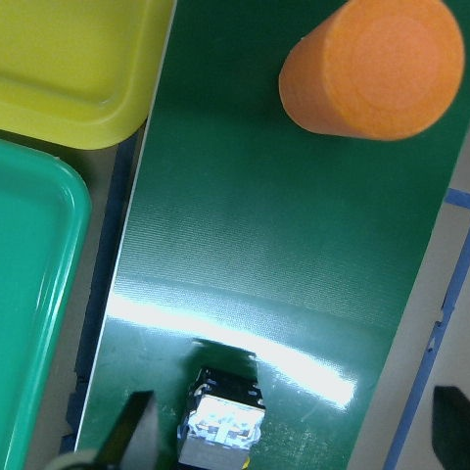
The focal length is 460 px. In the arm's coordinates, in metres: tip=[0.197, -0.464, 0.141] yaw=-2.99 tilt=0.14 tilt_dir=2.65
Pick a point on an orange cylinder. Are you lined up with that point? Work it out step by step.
Orange cylinder: pixel (376, 73)
Where the gripper would land: (266, 323)
Gap right in the picture ≈ 0.022 m
Gap up in the picture ≈ 0.107 m
Picture right, in the arm's axes = (cos(yaw), sin(yaw)) = (cos(-2.99), sin(-2.99)) = (-0.989, -0.151)
Picture up, in the arm's axes = (-sin(yaw), cos(yaw)) = (0.151, -0.989)
Move = gap right * picture right + gap up * picture up = 0.022 * (-0.989, -0.151) + 0.107 * (0.151, -0.989) = (-0.006, -0.109) m
New position = tip + move = (0.197, -0.464) + (-0.006, -0.109) = (0.191, -0.573) m
Distance to move = sqrt((-0.006)^2 + (-0.109)^2) = 0.109 m
Lined up (within 0.02 m)? 0.109 >= 0.02, so no
